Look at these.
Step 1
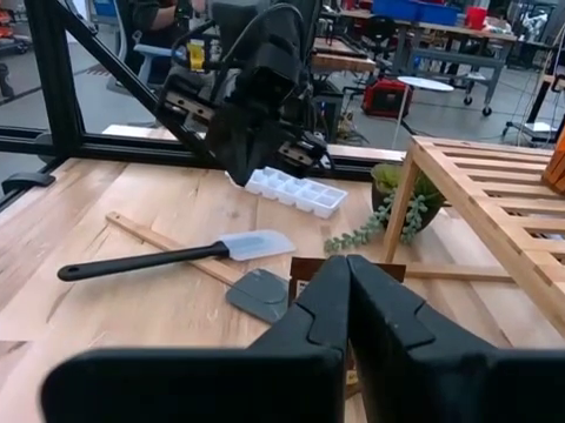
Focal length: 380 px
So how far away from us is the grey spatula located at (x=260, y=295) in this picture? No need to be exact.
40 cm
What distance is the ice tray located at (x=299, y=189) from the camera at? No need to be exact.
60 cm
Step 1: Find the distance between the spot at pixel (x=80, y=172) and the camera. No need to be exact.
62 cm
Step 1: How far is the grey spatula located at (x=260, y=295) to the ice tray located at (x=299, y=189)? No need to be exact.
24 cm
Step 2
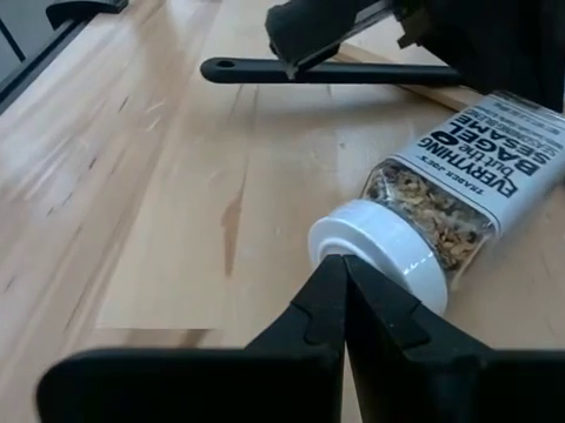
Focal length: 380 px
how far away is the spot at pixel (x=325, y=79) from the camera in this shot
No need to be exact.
20 cm
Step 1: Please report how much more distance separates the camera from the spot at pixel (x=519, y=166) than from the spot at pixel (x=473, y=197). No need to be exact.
7 cm
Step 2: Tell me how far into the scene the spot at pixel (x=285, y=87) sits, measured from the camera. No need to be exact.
24 cm
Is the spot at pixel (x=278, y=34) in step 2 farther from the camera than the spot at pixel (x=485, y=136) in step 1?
nope
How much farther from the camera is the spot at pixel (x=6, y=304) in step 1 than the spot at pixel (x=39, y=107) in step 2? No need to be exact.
14 cm
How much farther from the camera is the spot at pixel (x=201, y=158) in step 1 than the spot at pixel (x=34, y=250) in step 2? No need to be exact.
52 cm
